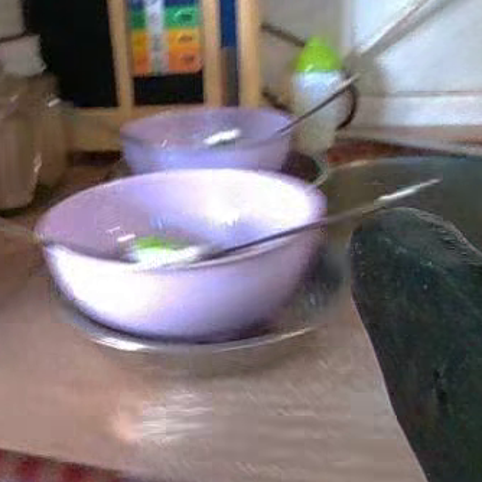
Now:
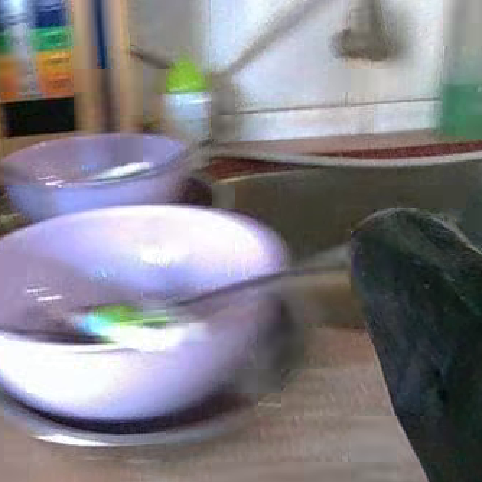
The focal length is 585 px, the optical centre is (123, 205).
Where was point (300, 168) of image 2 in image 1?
[437, 155]
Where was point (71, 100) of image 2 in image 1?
[198, 75]
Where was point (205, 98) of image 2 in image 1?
[334, 78]
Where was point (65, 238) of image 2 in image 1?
[153, 192]
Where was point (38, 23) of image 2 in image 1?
[171, 3]
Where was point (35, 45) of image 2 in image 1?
[166, 23]
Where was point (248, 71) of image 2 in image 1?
[395, 52]
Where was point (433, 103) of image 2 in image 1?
out of view
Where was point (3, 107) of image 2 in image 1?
[134, 78]
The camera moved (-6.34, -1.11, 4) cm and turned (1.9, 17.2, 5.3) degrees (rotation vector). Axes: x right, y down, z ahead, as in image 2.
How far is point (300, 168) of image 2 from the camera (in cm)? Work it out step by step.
Match in image 1: (437, 155)
Lens distortion: small
With the camera's turn undone = (437, 155) rotated by (-1.9, -17.2, -5.3) degrees = (232, 161)
Parallax in x = 232 - 300 = -68 px
Pixels from centre = 232 - 123 = 109 px
Depth = (focal length · move right - pixels from centre · move ahead) / parallax = (585 · (-6.34) - 109 · 4) / (-68) = (-3708.9 - 436) / (-68) = -4144.9 / (-68) = 61.0 cm
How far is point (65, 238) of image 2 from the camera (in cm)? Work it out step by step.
Match in image 1: (153, 192)
Lens distortion: small
With the camera's turn undone = (153, 192) rotated by (-1.9, -17.2, -5.3) degrees = (-26, 217)
Parallax in x = -26 - 65 = -91 px
Pixels from centre = -26 - 123 = -149 px
Depth = (focal length · move right - pixels from centre · move ahead) / parallax = (585 · (-6.34) - (-149) · 4) / (-91) = (-3708.9 - (-596)) / (-91) = -3112.9 / (-91) = 34.2 cm
